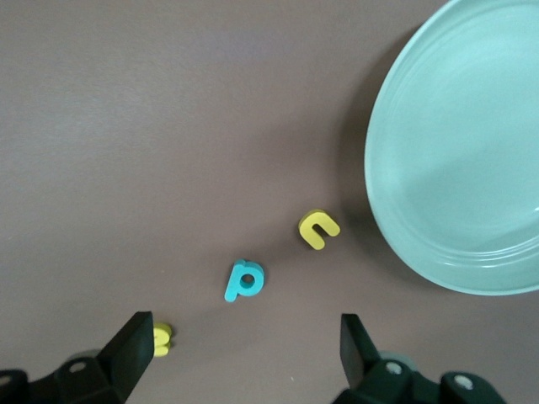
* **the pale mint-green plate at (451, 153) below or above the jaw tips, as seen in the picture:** above
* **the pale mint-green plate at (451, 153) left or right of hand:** right
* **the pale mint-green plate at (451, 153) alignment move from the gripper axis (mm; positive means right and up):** (132, 86)
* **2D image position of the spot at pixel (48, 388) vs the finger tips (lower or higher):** lower
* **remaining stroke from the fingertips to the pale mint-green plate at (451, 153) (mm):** 62
